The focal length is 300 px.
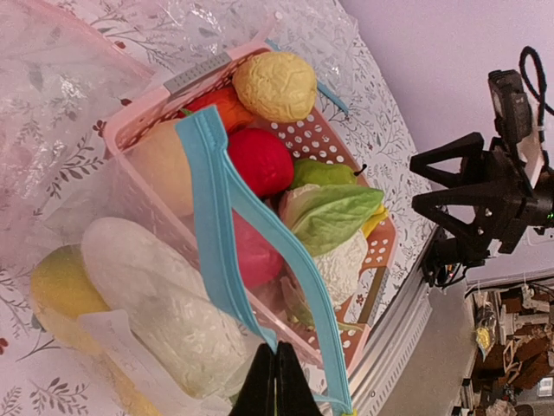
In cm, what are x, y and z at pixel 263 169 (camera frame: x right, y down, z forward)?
(-0.9, -3.0, 25.7)

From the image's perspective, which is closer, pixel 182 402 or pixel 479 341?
pixel 182 402

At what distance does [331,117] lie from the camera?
1.569 feet

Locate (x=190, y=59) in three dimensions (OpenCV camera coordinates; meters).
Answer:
(-0.101, -0.174, 0.318)

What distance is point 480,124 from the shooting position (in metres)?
0.622

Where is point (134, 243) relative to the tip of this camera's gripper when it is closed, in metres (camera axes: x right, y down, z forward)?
(-0.075, -0.031, 0.052)

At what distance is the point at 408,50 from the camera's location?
2.229 feet

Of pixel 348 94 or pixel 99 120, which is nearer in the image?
pixel 99 120

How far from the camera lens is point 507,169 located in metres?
0.193

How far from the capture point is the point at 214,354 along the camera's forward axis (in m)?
0.145

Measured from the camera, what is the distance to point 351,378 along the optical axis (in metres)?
0.358

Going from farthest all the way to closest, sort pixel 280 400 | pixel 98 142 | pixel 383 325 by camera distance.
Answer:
1. pixel 383 325
2. pixel 98 142
3. pixel 280 400

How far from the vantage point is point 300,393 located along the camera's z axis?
6.3 cm

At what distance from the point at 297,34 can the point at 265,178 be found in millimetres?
375

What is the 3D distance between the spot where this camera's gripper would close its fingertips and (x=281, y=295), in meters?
0.164

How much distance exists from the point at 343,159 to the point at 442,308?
0.538m

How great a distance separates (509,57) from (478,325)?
838 mm

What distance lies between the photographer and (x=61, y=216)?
0.646 feet

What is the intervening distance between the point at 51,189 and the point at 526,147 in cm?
38.8

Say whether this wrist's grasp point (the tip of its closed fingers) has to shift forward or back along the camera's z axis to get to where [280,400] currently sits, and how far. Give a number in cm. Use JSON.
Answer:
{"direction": "back", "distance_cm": 3.1}

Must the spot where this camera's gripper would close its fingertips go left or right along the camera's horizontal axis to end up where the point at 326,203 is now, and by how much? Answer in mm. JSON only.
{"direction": "right", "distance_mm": 37}

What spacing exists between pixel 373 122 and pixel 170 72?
1.431 ft

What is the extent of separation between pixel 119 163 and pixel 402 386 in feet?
1.852

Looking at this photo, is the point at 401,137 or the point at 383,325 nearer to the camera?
the point at 383,325

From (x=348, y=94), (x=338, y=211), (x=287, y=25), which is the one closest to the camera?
(x=338, y=211)

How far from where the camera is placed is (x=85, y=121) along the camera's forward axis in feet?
0.737

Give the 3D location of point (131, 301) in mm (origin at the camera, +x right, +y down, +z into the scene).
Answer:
(-77, 52, 140)
